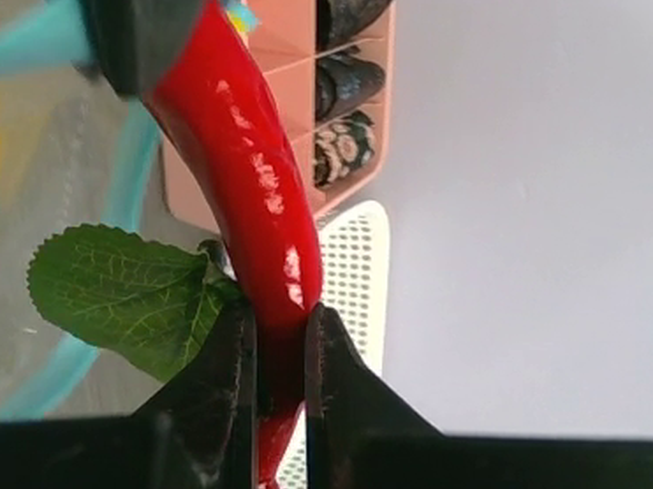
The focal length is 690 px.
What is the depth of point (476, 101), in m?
0.615
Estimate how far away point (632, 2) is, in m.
0.522
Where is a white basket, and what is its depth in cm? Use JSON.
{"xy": [358, 236], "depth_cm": 70.1}
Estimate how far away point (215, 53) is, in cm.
11.9
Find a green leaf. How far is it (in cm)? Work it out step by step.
Pixel: (134, 298)
Edges: (100, 347), (154, 243)
Size in pixels = √((154 - 100)² + (347 - 243)²) = 117 px
Physical size ≈ 2.6 cm
Depth = focal length · physical size / size in pixels = 690 · 2.6 / 117 = 15.3 cm
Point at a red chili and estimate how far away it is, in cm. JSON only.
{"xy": [213, 106], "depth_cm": 12.1}
